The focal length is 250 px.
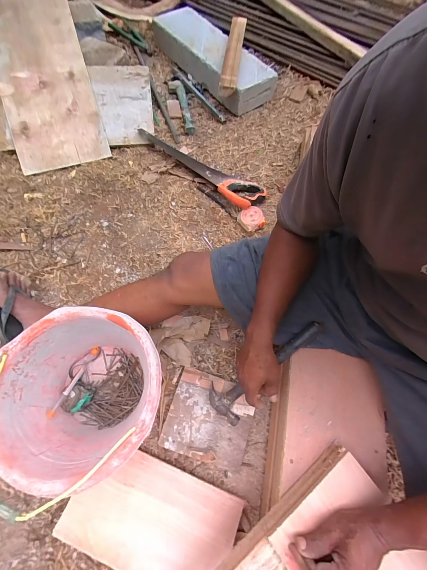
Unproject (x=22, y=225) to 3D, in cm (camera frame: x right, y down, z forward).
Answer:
(-63.3, -19.6, 83.7)

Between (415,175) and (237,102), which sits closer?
(415,175)

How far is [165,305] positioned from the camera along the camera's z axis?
1.863 feet

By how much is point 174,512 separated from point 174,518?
0.42 inches

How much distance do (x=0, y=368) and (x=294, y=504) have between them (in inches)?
21.37

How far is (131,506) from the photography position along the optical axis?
0.51m

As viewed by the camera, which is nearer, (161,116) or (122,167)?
(122,167)

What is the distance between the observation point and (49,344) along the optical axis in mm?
511

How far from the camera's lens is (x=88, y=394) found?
57.5 centimetres

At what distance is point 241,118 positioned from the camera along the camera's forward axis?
1.05 meters

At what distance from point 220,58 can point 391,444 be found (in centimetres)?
145.5

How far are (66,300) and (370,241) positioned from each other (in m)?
0.74

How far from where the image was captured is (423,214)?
8.49 inches

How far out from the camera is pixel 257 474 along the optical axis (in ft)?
1.90

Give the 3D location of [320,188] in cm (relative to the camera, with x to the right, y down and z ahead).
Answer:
(12.8, -11.6, 30.3)

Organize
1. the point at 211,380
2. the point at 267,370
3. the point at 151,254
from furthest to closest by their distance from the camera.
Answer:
1. the point at 151,254
2. the point at 211,380
3. the point at 267,370

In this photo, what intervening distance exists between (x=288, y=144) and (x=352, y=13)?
116.4cm

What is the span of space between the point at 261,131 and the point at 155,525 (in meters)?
1.26

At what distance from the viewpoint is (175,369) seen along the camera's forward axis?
2.135 feet

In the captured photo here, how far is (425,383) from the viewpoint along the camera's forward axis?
1.249 feet

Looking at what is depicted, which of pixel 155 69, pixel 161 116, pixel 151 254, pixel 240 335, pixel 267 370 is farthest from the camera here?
pixel 155 69

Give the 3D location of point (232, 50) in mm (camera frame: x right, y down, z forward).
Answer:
(73, -903, 974)

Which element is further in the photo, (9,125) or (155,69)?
(155,69)
